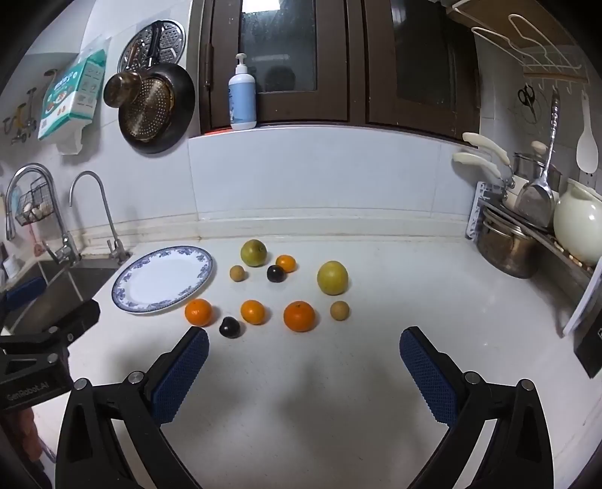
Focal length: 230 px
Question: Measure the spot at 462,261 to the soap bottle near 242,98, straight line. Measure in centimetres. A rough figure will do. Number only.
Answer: 60

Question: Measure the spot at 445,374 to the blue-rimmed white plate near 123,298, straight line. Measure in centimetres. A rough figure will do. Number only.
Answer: 45

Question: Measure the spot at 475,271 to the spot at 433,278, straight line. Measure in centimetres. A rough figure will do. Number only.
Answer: 13

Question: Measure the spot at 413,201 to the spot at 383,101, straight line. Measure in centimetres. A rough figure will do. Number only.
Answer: 26

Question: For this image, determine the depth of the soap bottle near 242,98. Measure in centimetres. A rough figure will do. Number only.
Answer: 40

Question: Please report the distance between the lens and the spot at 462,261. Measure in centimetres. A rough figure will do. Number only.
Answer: 43

